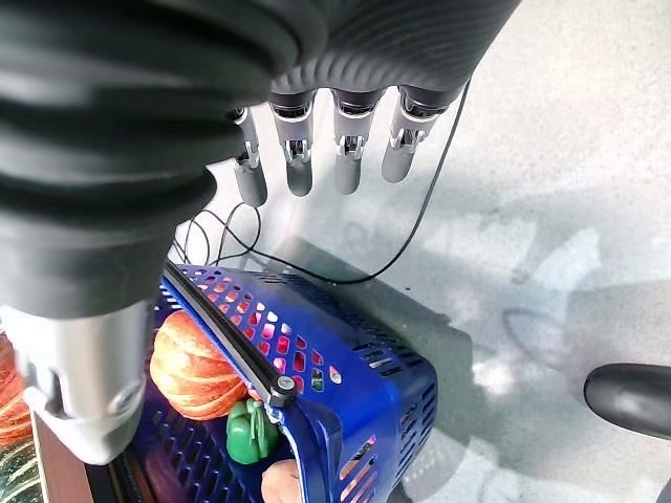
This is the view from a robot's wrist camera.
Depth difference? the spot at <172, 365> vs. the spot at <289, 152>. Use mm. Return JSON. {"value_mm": 282}
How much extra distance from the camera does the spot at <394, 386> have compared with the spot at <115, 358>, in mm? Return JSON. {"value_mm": 271}
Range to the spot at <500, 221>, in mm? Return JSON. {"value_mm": 489}
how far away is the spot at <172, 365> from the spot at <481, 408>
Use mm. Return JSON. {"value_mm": 447}
